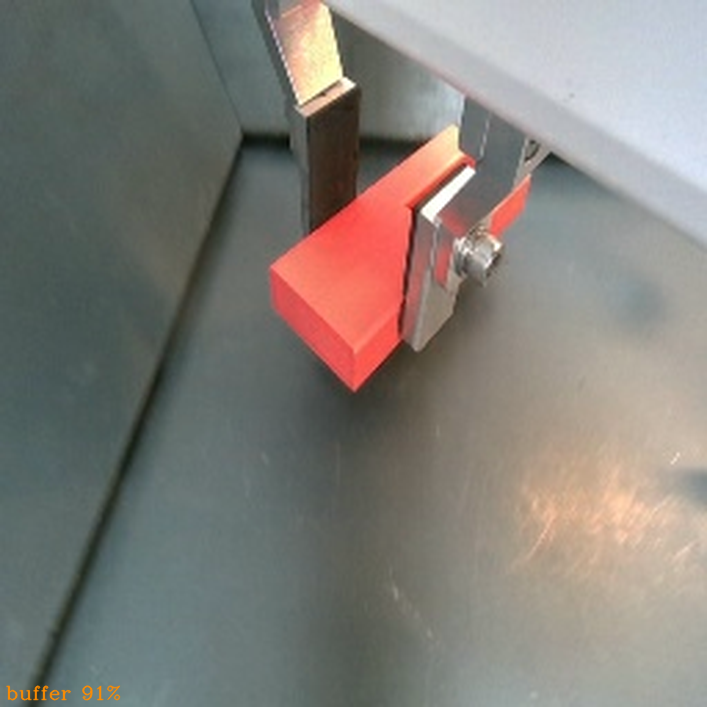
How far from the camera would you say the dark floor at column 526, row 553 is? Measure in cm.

About 12.8 centimetres from the camera.

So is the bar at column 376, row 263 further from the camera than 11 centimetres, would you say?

yes

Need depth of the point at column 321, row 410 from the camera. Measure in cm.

That's 15.4 centimetres.

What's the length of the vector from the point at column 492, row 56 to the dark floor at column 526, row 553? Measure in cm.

About 10.5 centimetres.

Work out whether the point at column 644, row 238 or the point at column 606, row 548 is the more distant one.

Looks like the point at column 644, row 238.

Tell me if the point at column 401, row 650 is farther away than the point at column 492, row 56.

yes

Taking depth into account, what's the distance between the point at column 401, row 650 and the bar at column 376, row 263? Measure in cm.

Somewhere around 8.9 centimetres.

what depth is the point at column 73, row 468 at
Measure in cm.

12.4 centimetres, roughly.

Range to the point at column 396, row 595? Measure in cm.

About 12.2 centimetres.

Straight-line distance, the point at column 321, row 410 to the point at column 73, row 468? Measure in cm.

It comes to 7.7 centimetres.

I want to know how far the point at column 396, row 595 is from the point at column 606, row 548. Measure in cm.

6.5 centimetres or so.

